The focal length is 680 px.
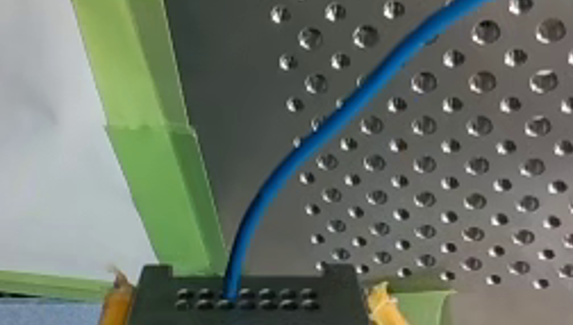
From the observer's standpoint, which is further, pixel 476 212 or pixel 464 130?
pixel 476 212

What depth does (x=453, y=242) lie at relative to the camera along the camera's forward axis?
1.046 ft

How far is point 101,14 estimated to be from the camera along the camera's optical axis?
27.4 centimetres

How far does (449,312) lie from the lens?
0.356 meters

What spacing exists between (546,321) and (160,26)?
233mm

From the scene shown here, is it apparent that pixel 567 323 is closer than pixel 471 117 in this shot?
No

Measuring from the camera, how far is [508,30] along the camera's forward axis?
0.244 m

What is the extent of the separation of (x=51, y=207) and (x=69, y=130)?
0.068m

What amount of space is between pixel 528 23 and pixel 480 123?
0.047 metres

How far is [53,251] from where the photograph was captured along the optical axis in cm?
40.3

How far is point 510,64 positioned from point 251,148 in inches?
4.40

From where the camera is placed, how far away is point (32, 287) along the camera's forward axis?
0.441 m

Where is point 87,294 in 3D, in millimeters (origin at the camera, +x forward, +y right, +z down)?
(431, -129, 85)

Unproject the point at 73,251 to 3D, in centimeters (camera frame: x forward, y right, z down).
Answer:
(39.7, -12.6, 5.3)

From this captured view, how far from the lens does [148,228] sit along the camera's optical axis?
0.361m

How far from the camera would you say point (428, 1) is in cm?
24.3

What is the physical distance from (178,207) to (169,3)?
0.380 ft

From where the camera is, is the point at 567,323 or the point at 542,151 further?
the point at 567,323

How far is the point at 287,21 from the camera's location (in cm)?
25.8

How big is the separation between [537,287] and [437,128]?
0.349 ft

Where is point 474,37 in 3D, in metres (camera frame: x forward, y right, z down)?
(0.249, 0.065, -0.043)

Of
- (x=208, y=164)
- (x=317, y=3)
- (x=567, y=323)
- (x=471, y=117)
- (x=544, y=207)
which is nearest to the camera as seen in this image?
(x=317, y=3)

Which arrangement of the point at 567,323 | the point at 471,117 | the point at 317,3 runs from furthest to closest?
the point at 567,323 → the point at 471,117 → the point at 317,3
